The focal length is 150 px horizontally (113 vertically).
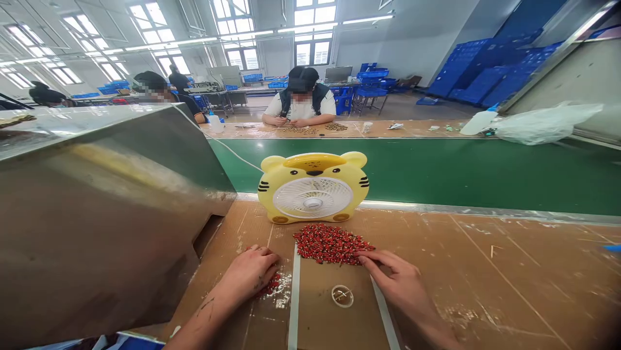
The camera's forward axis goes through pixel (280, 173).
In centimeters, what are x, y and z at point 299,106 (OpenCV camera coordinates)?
(16.1, -75.2, 128.8)

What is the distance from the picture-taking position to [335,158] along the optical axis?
280 millimetres

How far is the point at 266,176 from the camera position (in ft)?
1.039

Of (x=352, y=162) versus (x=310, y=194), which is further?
(x=310, y=194)

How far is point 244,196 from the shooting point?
0.575m

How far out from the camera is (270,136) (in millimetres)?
1055

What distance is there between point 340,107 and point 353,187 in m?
4.135

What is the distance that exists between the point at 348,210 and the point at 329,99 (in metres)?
1.187

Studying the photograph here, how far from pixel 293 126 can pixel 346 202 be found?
95.8 cm

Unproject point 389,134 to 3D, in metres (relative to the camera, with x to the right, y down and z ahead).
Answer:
(0.694, -0.336, 0.967)

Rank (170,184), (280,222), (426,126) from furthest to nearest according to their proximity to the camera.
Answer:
1. (426,126)
2. (280,222)
3. (170,184)

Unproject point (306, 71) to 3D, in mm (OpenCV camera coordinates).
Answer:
(162, -851, 955)

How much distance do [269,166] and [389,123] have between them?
1228 mm

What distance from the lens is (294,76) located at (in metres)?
0.972

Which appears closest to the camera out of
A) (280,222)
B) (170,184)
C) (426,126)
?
(170,184)

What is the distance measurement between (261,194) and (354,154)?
222mm

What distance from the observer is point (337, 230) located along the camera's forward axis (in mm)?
419

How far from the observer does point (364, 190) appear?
0.339 m

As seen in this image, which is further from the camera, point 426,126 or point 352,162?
point 426,126

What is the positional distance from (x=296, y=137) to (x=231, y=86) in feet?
12.878

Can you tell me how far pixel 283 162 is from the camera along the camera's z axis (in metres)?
0.294

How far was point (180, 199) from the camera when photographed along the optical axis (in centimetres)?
30.8
